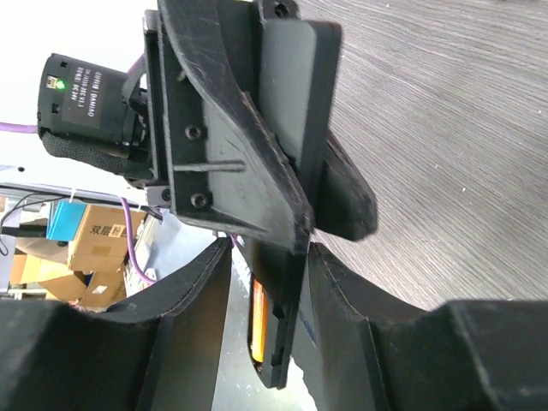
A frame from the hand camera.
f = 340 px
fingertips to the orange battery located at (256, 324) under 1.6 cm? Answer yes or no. No
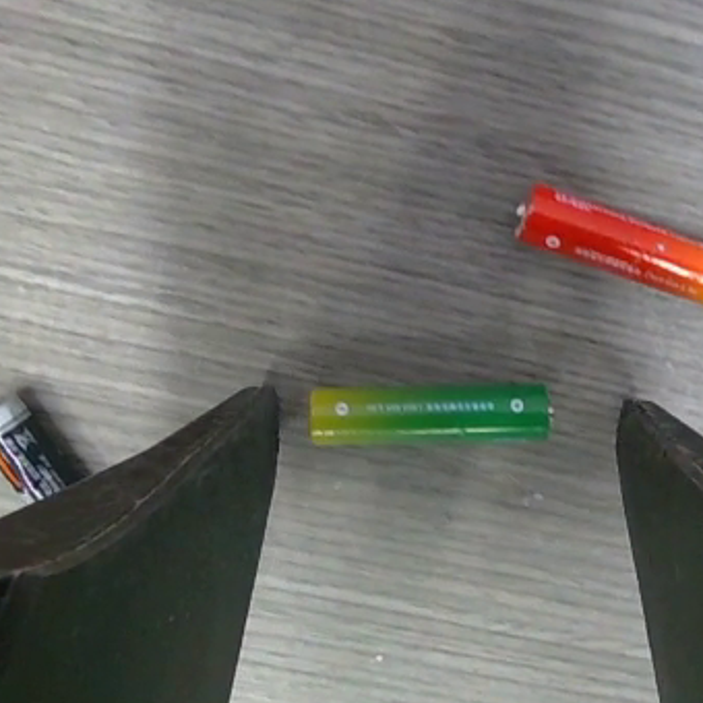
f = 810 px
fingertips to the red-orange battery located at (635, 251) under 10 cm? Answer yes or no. Yes
